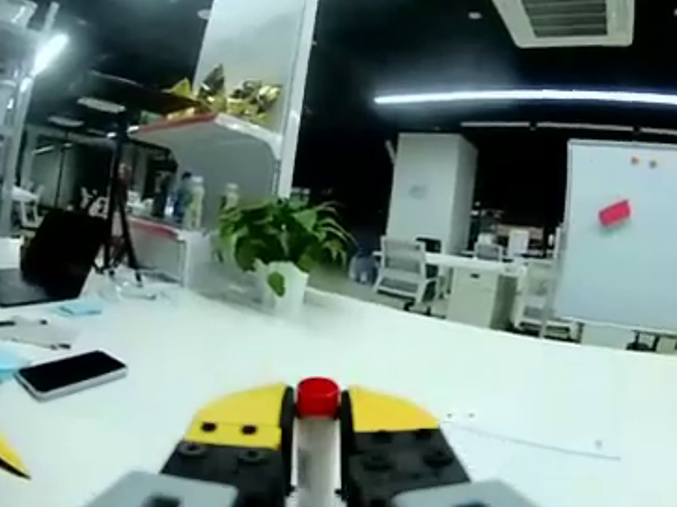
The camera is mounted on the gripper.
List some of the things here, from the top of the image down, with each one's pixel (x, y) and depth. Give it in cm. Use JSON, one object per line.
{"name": "red whiteboard eraser", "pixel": [620, 211], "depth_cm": 98.2}
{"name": "green potted plant", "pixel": [280, 241], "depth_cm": 97.9}
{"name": "white office chair", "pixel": [403, 274], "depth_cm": 349.1}
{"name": "white office chair", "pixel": [538, 287], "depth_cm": 287.8}
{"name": "blue sticky note pad", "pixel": [82, 306], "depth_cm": 72.7}
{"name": "black smartphone", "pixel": [47, 381], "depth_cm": 37.1}

